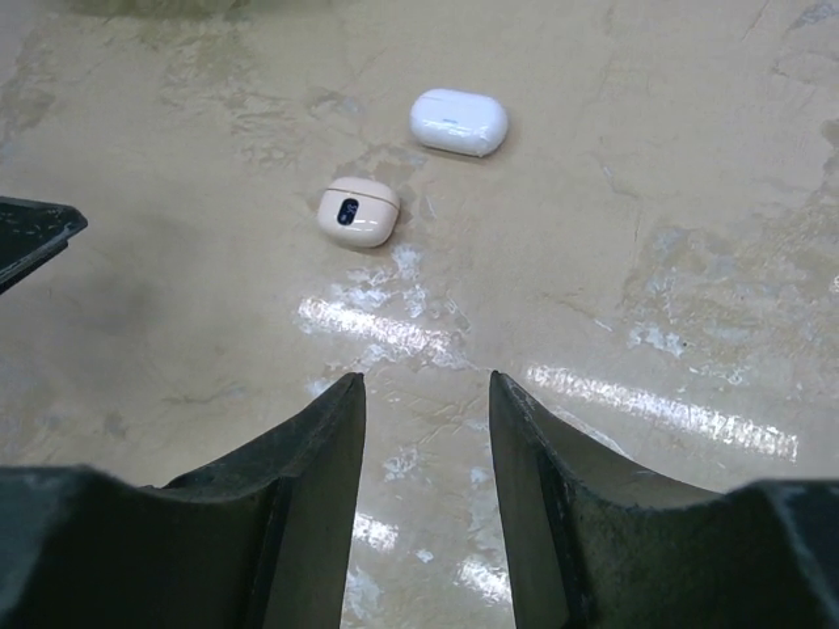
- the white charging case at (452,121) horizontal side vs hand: Right
